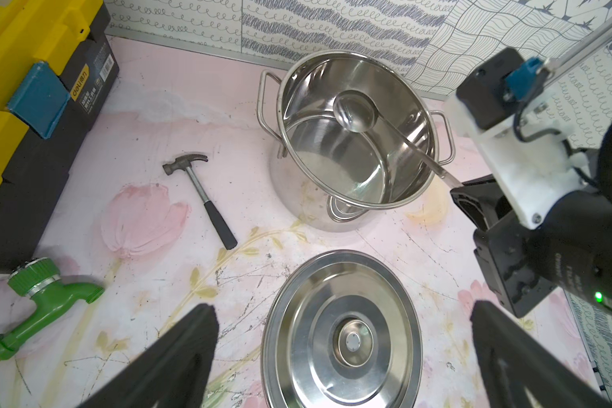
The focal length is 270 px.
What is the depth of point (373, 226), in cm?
52.8
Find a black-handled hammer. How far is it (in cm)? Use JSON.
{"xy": [183, 161], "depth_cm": 44.2}
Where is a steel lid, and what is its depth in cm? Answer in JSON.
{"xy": [342, 352], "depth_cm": 40.4}
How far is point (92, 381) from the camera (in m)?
0.32
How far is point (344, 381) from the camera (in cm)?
39.0
